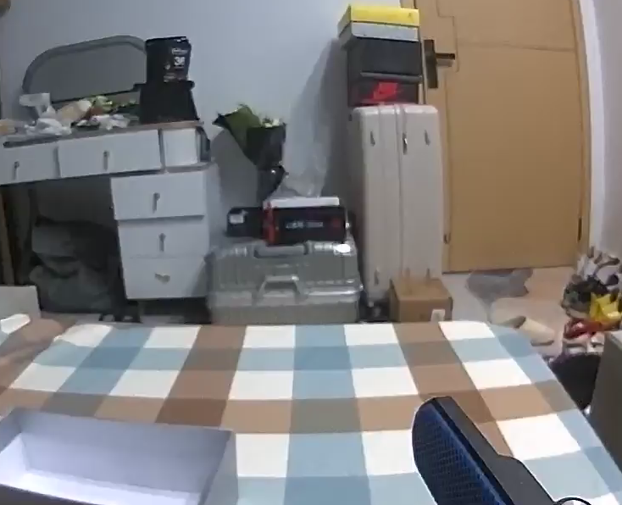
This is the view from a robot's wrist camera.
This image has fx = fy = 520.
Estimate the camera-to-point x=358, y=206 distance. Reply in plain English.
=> Estimated at 1.86m.
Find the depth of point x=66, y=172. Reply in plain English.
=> Somewhere near 1.71m.
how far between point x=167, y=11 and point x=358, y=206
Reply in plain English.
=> Somewhere around 1.18m.
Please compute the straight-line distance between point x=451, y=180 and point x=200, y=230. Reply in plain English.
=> Just about 1.14m.
